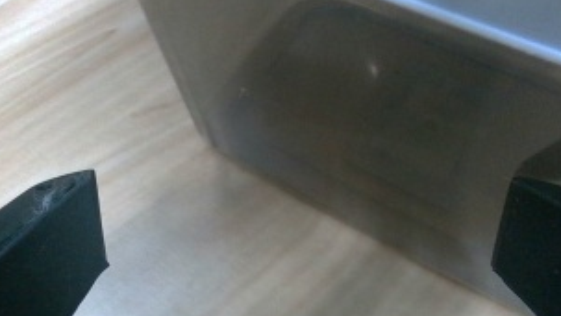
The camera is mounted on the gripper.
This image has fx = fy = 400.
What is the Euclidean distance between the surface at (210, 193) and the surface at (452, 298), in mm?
approx. 104 millimetres
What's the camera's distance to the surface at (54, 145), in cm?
approx. 18.3 centimetres
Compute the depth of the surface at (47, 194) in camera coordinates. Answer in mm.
approx. 71 millimetres
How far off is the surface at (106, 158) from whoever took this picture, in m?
approx. 0.180 metres
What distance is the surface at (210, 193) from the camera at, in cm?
approx. 17.2 centimetres
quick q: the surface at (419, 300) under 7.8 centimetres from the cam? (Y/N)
N
